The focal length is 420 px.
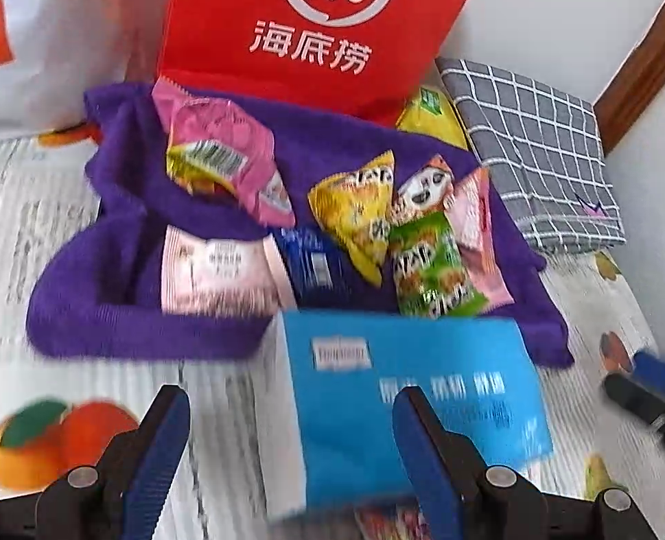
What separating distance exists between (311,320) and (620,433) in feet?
1.130

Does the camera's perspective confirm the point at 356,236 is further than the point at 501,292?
No

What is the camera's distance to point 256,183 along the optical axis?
0.249m

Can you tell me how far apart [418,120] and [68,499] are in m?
0.421

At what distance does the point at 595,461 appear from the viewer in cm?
28.2

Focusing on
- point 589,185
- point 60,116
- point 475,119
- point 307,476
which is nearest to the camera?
point 307,476

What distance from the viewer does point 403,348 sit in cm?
19.3

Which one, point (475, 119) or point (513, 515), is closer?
point (513, 515)

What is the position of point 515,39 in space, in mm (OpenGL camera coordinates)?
(246, 303, -460)

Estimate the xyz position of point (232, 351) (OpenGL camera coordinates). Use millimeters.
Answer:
(-51, -42, -210)

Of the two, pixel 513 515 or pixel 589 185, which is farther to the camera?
pixel 589 185

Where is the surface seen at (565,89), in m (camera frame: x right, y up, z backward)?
(0.377, 0.287, -0.555)

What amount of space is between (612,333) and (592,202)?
0.676ft

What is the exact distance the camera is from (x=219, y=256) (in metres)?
0.226

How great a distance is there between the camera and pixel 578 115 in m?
0.531

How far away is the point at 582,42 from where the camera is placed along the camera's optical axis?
48.2 centimetres

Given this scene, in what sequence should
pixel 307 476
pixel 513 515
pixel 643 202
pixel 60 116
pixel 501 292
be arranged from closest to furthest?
pixel 513 515 < pixel 307 476 < pixel 60 116 < pixel 501 292 < pixel 643 202

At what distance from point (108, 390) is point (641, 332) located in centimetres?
58.1

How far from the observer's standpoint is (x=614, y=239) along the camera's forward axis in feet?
1.671

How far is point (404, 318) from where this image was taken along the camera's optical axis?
207mm

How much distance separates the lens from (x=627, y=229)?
2.018 feet

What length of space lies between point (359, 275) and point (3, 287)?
8.66 inches

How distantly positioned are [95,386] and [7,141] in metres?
0.213
